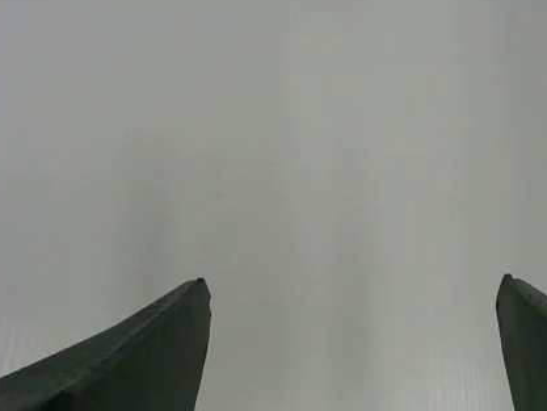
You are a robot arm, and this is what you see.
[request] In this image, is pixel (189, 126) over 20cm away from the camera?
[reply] yes
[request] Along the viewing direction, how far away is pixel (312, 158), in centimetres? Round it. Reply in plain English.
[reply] 36cm or so.
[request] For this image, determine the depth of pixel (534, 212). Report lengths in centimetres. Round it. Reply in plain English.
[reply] 40cm from the camera.
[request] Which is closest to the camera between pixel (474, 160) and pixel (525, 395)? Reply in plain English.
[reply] The nearer one is pixel (525, 395).
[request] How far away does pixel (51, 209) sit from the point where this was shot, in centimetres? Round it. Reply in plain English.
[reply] Maybe 31cm.
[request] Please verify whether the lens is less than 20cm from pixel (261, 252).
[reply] no
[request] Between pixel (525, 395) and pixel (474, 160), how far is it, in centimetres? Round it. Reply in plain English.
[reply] About 30cm apart.
